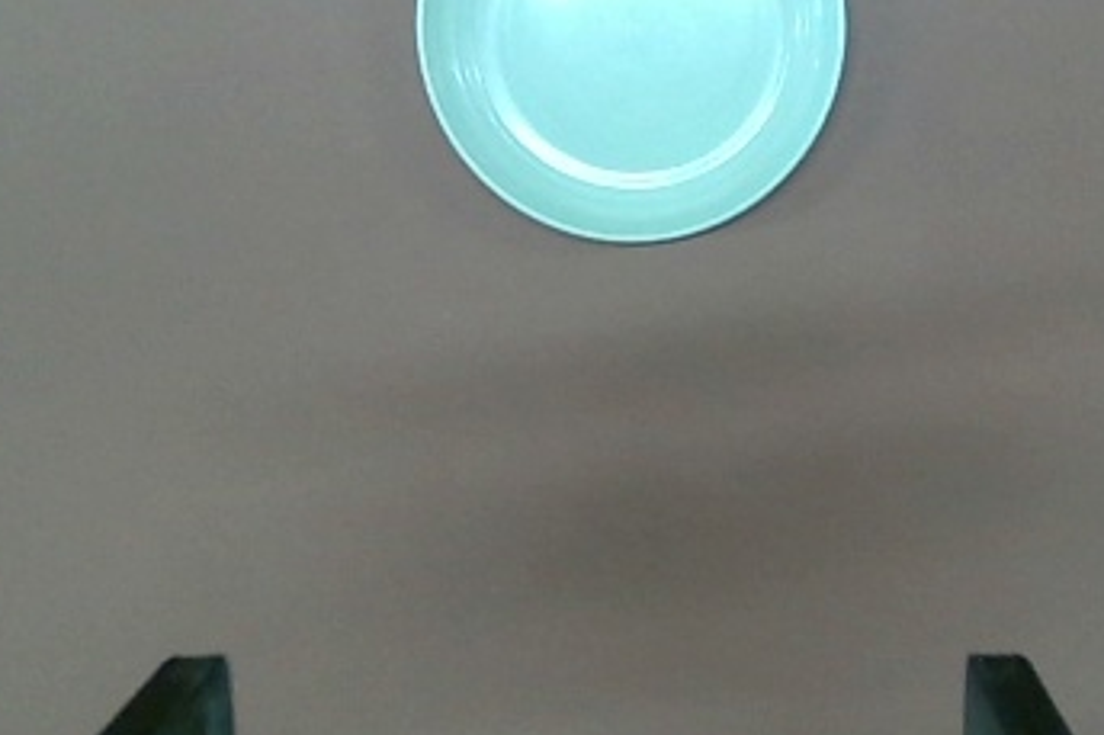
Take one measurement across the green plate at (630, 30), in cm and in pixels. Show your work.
Actual size ≈ 19.6 cm
Edge pixels: (418, 27), (845, 27)
Size in the image = 845 - 418 = 427 px
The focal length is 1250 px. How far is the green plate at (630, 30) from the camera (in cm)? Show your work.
Distance from the camera = focal length * actual size / size in the image = 1250 * 19.6 / 427 = 57.4 cm
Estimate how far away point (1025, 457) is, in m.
0.616
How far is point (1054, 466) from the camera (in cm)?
61.7
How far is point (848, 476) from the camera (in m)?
0.619
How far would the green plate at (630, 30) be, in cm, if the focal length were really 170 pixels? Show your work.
Distance from the camera = focal length * actual size / size in the image = 170 * 19.6 / 427 = 7.8 cm
